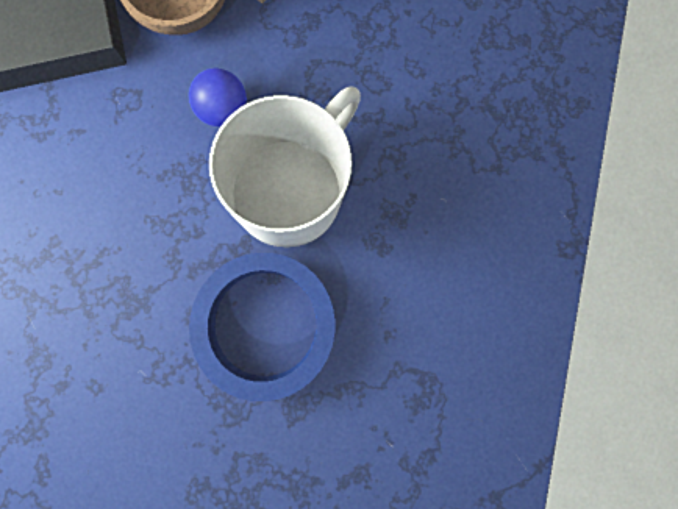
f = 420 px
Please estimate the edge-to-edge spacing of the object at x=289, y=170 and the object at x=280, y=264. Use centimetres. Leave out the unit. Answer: 0.8
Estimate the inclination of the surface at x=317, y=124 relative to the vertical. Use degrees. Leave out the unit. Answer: 0
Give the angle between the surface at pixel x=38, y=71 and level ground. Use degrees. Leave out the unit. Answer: 89
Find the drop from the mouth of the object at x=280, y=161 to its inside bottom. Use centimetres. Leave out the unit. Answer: 6.9
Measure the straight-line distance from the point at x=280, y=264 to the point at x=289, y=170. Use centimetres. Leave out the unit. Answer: 7.7
